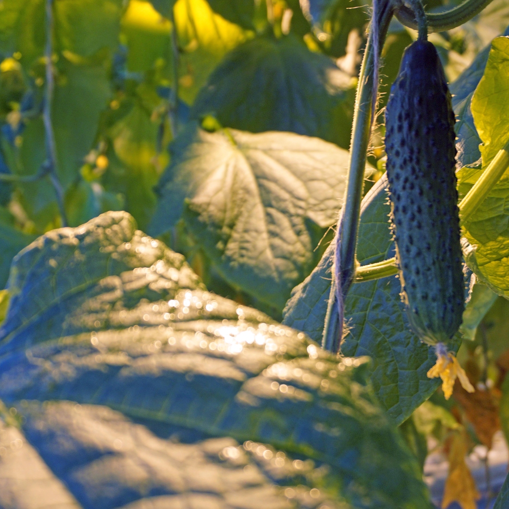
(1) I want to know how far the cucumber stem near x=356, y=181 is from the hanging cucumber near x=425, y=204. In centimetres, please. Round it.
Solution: The distance is about 5 cm.
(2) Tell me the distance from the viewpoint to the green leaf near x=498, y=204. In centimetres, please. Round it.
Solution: The green leaf near x=498, y=204 sits about 45 cm away.
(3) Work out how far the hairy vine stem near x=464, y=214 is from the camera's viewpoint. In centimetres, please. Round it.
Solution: Around 43 cm.
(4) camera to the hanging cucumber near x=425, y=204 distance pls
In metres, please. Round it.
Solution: The hanging cucumber near x=425, y=204 sits about 0.35 m away.
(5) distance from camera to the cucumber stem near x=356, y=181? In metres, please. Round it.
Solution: Close to 0.39 m.
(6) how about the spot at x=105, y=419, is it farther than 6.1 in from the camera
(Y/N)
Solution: Y
